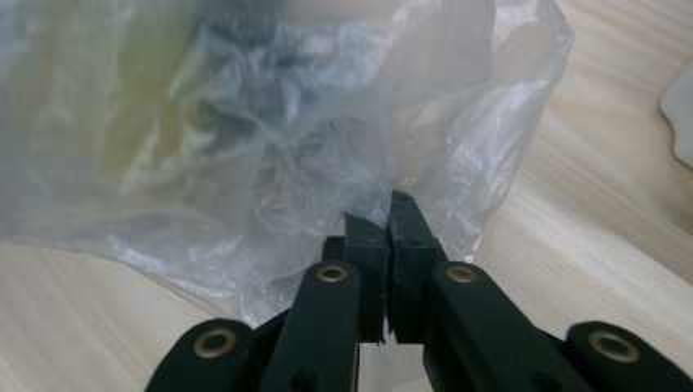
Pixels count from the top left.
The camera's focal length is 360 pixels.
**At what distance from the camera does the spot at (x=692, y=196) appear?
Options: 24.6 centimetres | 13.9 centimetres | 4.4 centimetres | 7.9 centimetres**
13.9 centimetres

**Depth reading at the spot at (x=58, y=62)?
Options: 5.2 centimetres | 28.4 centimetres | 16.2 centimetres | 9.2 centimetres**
16.2 centimetres

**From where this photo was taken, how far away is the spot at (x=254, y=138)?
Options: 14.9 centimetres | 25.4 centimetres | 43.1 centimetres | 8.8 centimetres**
14.9 centimetres

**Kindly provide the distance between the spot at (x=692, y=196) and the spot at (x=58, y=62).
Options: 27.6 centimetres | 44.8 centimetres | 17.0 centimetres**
27.6 centimetres

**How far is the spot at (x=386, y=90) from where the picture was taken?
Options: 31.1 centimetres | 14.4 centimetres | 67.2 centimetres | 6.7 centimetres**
14.4 centimetres

